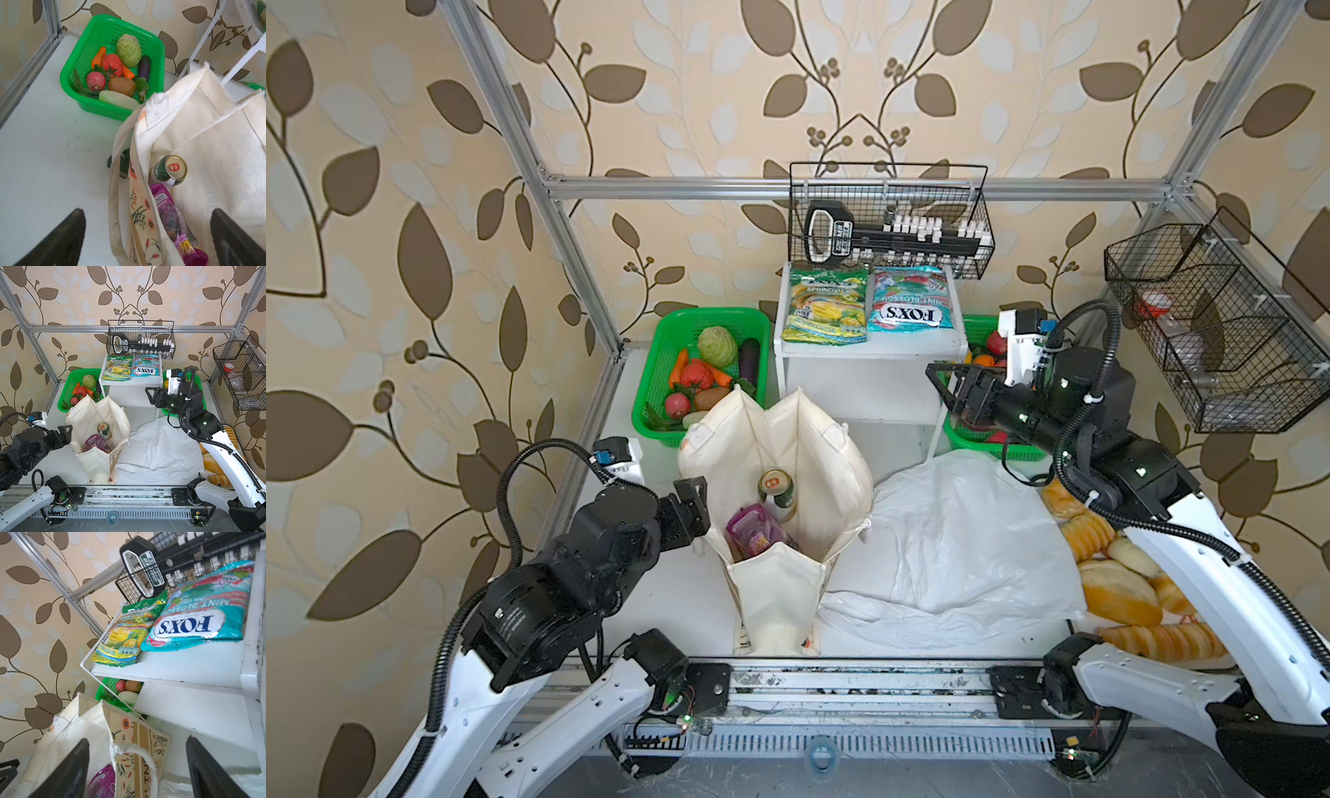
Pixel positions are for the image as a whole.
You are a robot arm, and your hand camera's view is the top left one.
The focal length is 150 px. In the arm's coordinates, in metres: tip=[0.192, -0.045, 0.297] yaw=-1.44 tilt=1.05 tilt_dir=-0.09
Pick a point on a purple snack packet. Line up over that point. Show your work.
Purple snack packet: pixel (176, 227)
Going straight down, the gripper lands at: (100, 226)
Error right in the image ~ 0.100 m
Error up in the image ~ -0.004 m
Image right, in the arm's axes = (cos(yaw), sin(yaw)) = (cos(-1.44), sin(-1.44)) = (0.130, -0.991)
Image up, in the arm's axes = (-sin(yaw), cos(yaw)) = (0.991, 0.130)
Move = error right * image right + error up * image up = 0.100 * (0.130, -0.991) + (-0.004) * (0.991, 0.130) = (0.009, -0.100) m
New position = tip + move = (0.192, -0.045) + (0.009, -0.100) = (0.201, -0.145) m
Length of the move = sqrt(0.009**2 + (-0.100)**2) = 0.100 m
Lined up to begin with (within 0.02 m)? 0.100 >= 0.02, so no
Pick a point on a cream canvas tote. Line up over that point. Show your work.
Cream canvas tote: pixel (224, 142)
Going straight down, the gripper lands at: (100, 226)
Error right in the image ~ 0.189 m
Error up in the image ~ 0.126 m
Image right, in the arm's axes = (cos(yaw), sin(yaw)) = (cos(-1.44), sin(-1.44)) = (0.130, -0.991)
Image up, in the arm's axes = (-sin(yaw), cos(yaw)) = (0.991, 0.130)
Move = error right * image right + error up * image up = 0.189 * (0.130, -0.991) + 0.126 * (0.991, 0.130) = (0.149, -0.171) m
New position = tip + move = (0.192, -0.045) + (0.149, -0.171) = (0.341, -0.216) m
Length of the move = sqrt(0.149**2 + (-0.171)**2) = 0.227 m
Lined up to begin with (within 0.02 m)? 0.227 >= 0.02, so no
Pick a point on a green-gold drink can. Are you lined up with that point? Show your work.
Green-gold drink can: pixel (171, 170)
Going straight down, the gripper lands at: (100, 226)
Error right in the image ~ 0.122 m
Error up in the image ~ 0.096 m
Image right, in the arm's axes = (cos(yaw), sin(yaw)) = (cos(-1.44), sin(-1.44)) = (0.130, -0.991)
Image up, in the arm's axes = (-sin(yaw), cos(yaw)) = (0.991, 0.130)
Move = error right * image right + error up * image up = 0.122 * (0.130, -0.991) + 0.096 * (0.991, 0.130) = (0.111, -0.108) m
New position = tip + move = (0.192, -0.045) + (0.111, -0.108) = (0.303, -0.153) m
Length of the move = sqrt(0.111**2 + (-0.108)**2) = 0.155 m
Lined up (within 0.02 m)? 0.155 >= 0.02, so no
